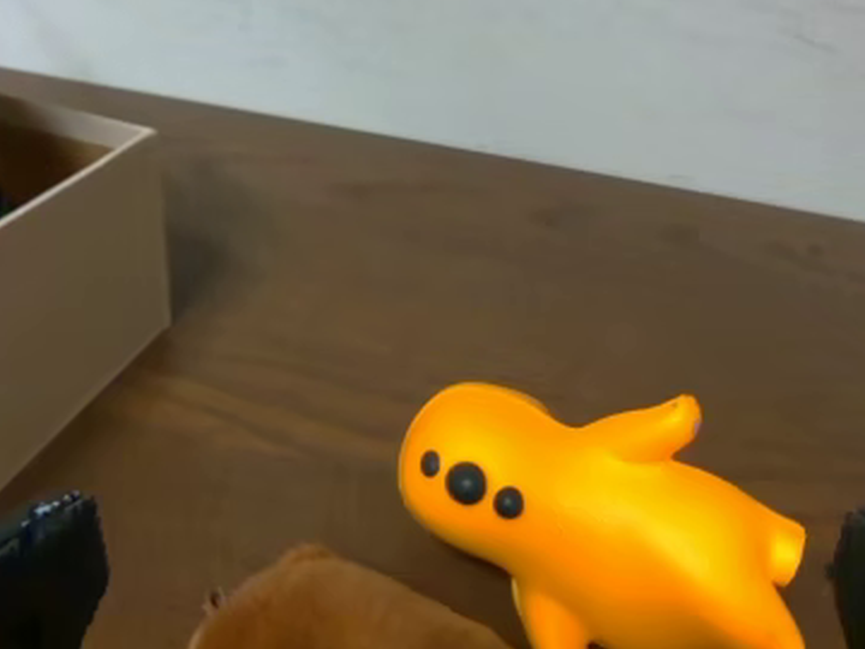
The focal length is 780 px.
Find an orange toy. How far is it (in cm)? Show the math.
Pixel: (642, 551)
Endpoints: (452, 544), (803, 544)
Apparent span = 803 - 452 = 351 px
Actual span ≈ 11.5 cm
Distance = focal length * actual span / apparent span = 780 * 11.5 / 351 = 25.6 cm
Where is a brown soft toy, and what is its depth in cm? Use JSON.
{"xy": [320, 640], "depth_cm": 19.5}
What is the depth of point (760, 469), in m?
0.358
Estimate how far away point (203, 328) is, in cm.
39.4
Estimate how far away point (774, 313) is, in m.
0.476
